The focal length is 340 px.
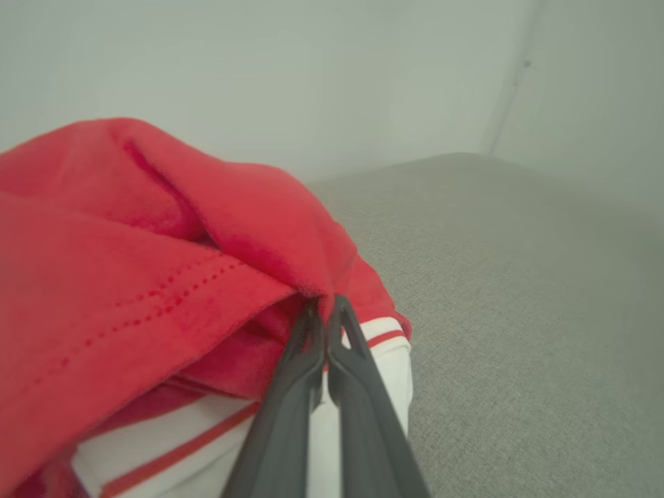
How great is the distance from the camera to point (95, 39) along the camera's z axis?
1.213ft

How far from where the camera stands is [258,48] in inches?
19.86

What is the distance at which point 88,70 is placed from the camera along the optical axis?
37.9 centimetres

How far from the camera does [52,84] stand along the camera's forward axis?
0.362 m

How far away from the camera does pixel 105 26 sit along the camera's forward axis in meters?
0.371

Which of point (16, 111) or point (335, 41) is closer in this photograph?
point (16, 111)

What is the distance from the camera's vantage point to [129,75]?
40.9cm

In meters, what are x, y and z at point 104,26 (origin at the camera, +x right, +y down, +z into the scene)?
(-0.247, -0.242, 0.371)

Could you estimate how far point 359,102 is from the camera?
2.281 ft

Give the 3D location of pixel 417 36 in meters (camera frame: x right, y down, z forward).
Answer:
(0.169, -0.422, 0.711)

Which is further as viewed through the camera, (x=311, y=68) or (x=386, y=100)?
(x=386, y=100)

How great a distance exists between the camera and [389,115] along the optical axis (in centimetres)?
76.8

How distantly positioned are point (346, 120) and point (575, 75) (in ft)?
1.701

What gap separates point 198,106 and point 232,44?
9.4 centimetres

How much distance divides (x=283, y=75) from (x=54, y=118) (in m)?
0.320

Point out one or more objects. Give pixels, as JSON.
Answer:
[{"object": "red clothing", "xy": [87, 277]}, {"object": "seat", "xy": [536, 277]}]

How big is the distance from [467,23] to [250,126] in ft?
1.935

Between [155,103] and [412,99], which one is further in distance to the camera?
[412,99]
